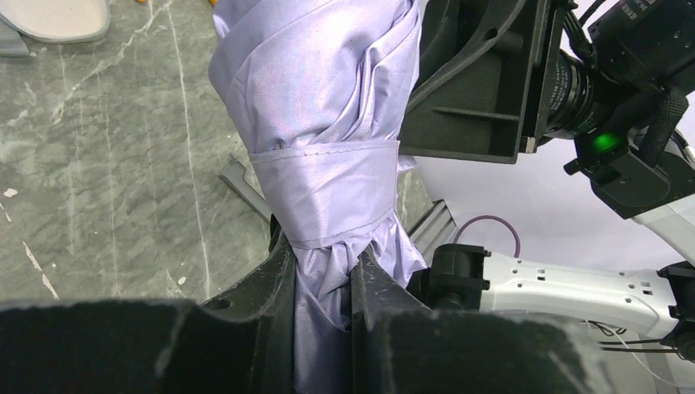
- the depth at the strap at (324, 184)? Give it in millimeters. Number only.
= 105
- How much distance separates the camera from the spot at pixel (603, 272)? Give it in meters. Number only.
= 0.420
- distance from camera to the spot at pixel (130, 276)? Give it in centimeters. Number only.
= 29.9
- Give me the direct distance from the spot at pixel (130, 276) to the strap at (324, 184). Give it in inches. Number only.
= 10.7
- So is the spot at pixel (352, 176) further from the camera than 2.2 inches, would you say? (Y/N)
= Y.
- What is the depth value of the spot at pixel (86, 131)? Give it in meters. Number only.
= 0.305
